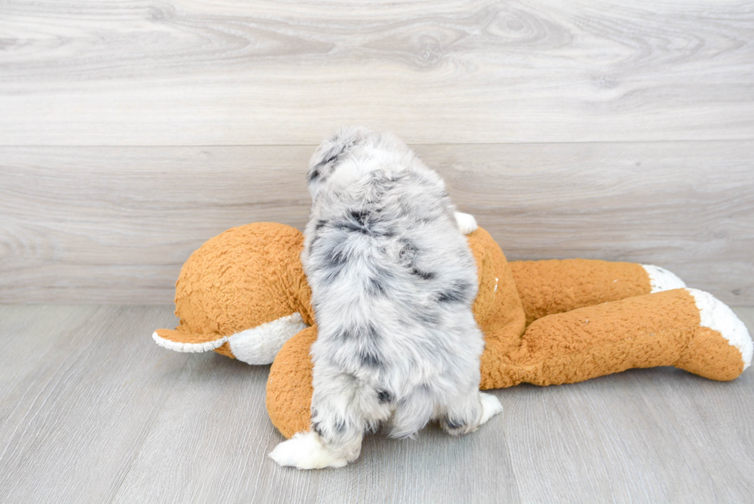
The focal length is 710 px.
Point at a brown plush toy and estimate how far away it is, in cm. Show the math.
Location: (508, 310)
Opposite edges: (175, 305), (748, 333)
Size in pixels = sqrt((748 - 175)**2 + (333 - 305)**2) = 574 px
Actual size ~ 54.0 cm
Distance = focal length * actual size / size in pixels = 710 * 54.0 / 574 = 66.8 cm
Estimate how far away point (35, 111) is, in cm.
76.0
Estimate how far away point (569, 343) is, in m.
0.66
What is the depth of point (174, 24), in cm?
72.2
